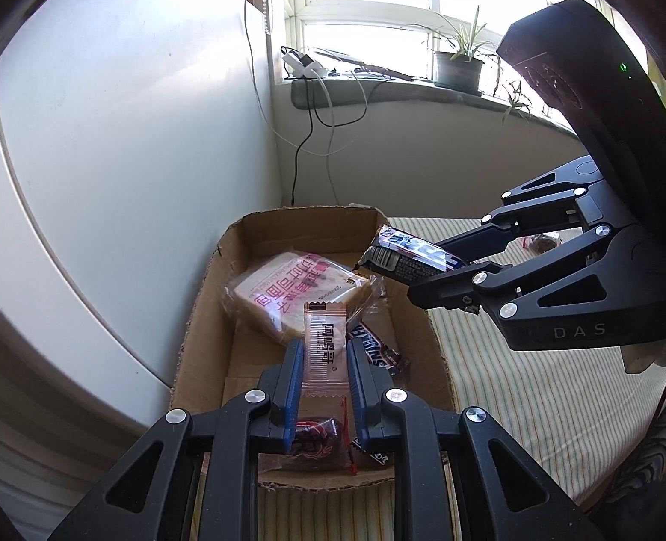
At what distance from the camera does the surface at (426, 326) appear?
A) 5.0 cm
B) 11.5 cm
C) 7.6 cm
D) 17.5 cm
D) 17.5 cm
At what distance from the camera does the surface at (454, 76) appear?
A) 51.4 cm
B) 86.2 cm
A) 51.4 cm
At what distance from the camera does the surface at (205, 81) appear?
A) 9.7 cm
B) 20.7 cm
B) 20.7 cm
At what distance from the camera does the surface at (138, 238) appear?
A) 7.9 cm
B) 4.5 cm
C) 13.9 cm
C) 13.9 cm
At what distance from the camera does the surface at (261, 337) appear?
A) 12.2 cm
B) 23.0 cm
B) 23.0 cm
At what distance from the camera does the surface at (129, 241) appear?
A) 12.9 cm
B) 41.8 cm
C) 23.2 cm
A) 12.9 cm
